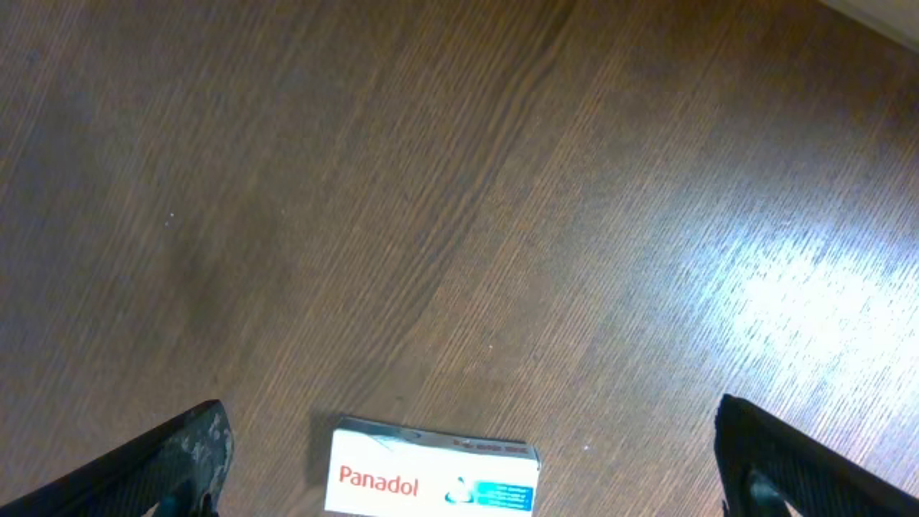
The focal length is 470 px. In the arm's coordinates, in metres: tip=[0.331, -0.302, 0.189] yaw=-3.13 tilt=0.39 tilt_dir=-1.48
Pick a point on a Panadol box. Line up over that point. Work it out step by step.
Panadol box: pixel (407, 471)
Where the gripper would land: (466, 301)
Gap right in the picture: about -0.033 m
Gap up in the picture: about -0.096 m
Picture right, in the arm's axes = (cos(yaw), sin(yaw)) = (cos(-3.13), sin(-3.13)) = (-1.000, -0.012)
Picture up, in the arm's axes = (-sin(yaw), cos(yaw)) = (0.012, -1.000)
Move = gap right * picture right + gap up * picture up = -0.033 * (-1.000, -0.012) + (-0.096) * (0.012, -1.000) = (0.032, 0.096) m
Target = tip + move = (0.331, -0.302) + (0.032, 0.096) = (0.363, -0.206) m
Distance to move = sqrt(0.032^2 + 0.096^2) = 0.101 m
Lined up to begin with (within 0.02 m)? 0.101 >= 0.02, so no
